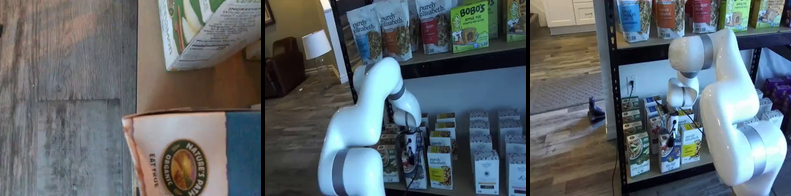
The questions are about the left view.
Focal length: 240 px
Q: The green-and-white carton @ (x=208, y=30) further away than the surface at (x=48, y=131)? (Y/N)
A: N
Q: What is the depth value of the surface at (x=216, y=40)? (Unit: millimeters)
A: 198 millimeters
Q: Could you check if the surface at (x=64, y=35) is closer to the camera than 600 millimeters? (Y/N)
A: Y
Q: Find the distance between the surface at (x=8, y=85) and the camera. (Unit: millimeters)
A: 399 millimeters
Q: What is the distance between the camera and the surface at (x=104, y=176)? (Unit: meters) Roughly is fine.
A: 0.38 meters
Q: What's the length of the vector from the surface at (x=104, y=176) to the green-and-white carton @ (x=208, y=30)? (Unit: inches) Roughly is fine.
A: 11 inches
